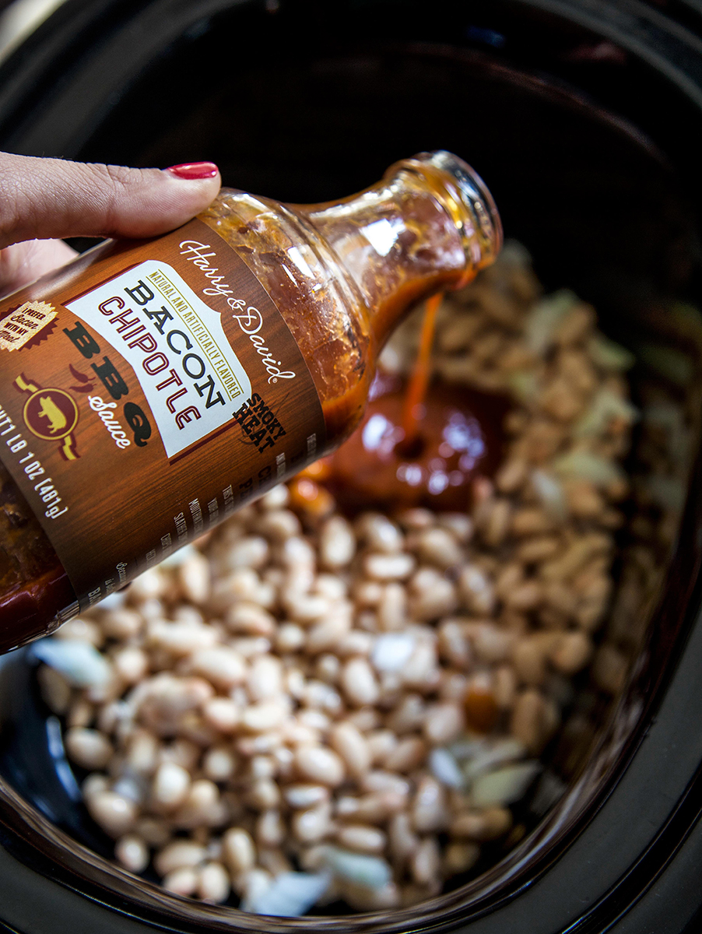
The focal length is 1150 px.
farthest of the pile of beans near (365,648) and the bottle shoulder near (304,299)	the pile of beans
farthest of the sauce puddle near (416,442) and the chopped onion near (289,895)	the sauce puddle
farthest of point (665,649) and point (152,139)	point (152,139)
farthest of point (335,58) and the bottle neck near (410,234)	point (335,58)
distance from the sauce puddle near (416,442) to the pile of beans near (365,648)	8.9 centimeters
